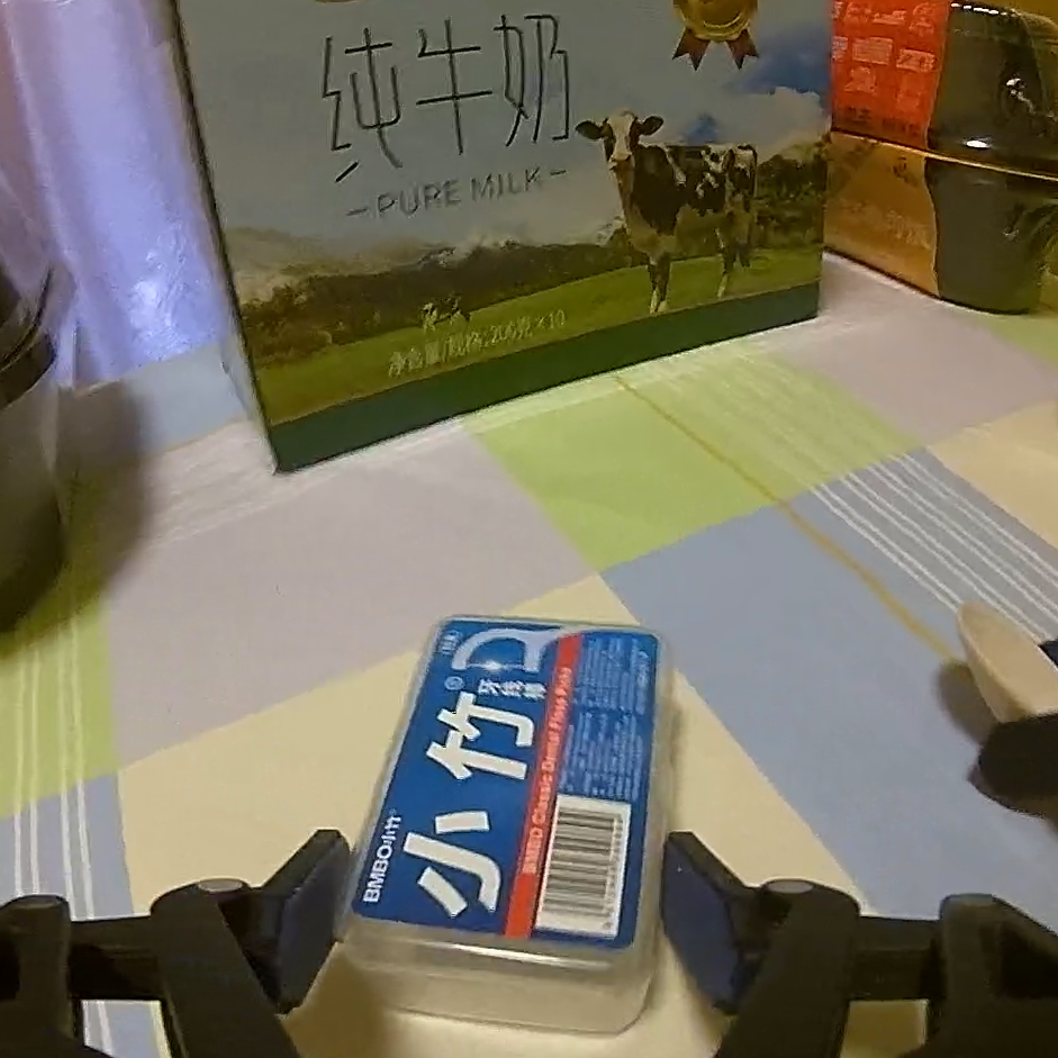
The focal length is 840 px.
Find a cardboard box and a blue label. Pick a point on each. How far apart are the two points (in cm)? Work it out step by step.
Cardboard box: pixel (489, 171), depth ~ 26.4 cm
Blue label: pixel (514, 811), depth ~ 14.3 cm
Gap across the image ~ 19.6 cm
Depth gap = 26.4 - 14.3 = 12.1 cm
Total distance = sqrt(gap across the image**2 + depth gap**2) = sqrt(19.6**2 + 12.1**2) = 23.0 cm
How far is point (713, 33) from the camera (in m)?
0.260
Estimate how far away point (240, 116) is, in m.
0.215
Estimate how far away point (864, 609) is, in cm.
22.6
